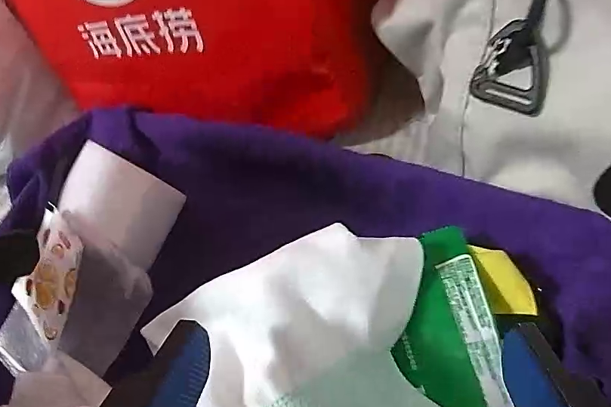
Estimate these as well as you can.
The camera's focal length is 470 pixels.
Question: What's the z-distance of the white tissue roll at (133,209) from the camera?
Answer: 21.4 centimetres

